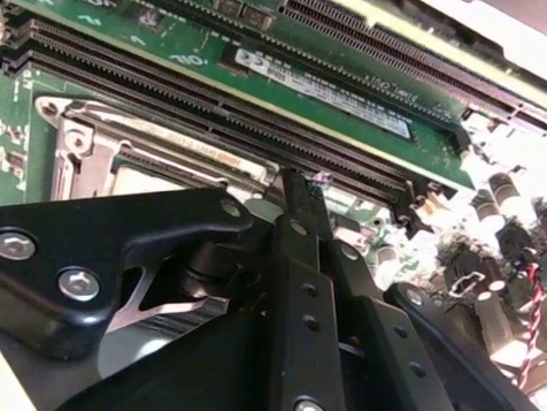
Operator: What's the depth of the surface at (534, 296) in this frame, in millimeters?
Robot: 160 mm
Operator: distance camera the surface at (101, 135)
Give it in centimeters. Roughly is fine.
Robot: 15 cm
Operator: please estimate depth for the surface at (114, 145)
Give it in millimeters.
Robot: 155 mm
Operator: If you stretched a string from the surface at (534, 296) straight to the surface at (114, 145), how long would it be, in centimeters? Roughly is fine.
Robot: 16 cm
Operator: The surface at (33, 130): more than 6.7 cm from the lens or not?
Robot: yes
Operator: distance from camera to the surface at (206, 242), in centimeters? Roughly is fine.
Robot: 10 cm
